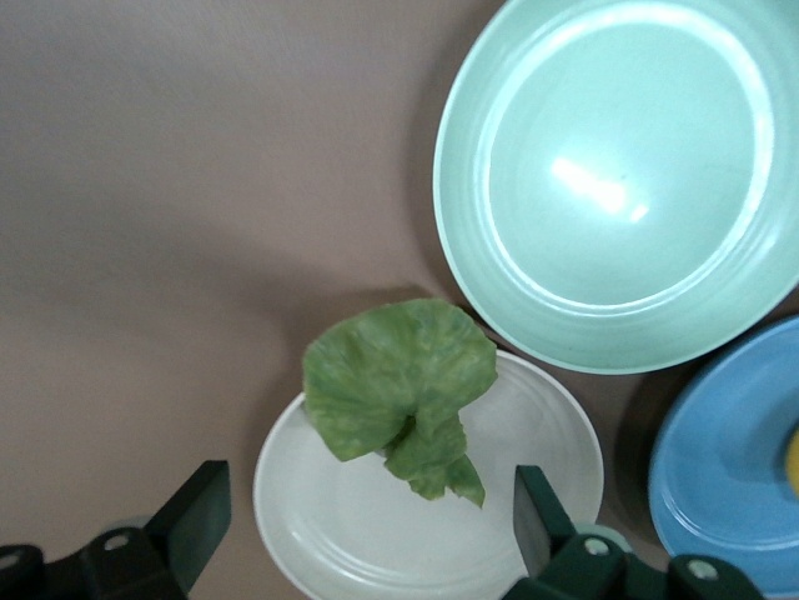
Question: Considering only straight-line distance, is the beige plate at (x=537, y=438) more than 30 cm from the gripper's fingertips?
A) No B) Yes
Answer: A) No

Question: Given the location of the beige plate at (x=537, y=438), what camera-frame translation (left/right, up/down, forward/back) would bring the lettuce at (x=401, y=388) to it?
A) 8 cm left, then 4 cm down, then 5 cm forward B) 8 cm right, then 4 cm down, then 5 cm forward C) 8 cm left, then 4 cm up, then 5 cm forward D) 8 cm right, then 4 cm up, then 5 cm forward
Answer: B) 8 cm right, then 4 cm down, then 5 cm forward

